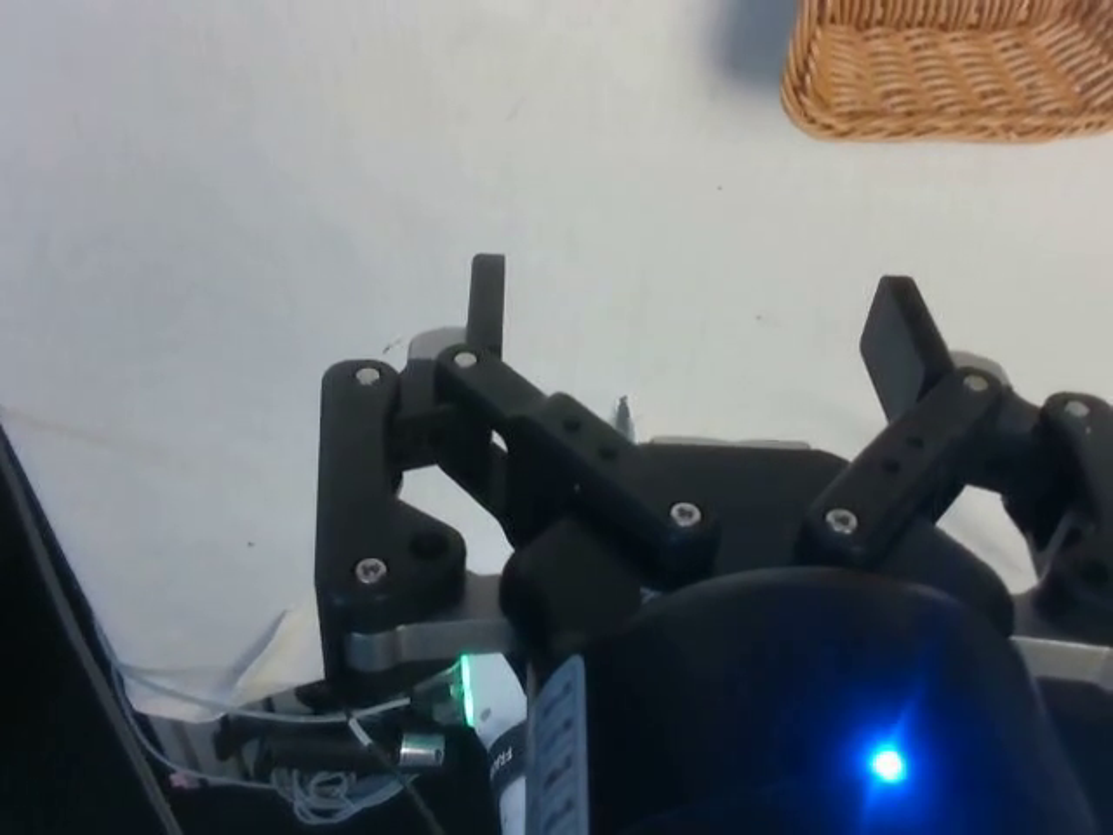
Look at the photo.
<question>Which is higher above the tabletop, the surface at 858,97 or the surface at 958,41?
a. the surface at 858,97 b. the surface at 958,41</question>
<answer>a</answer>
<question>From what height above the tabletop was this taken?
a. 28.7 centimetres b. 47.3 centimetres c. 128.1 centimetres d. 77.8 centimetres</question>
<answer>b</answer>
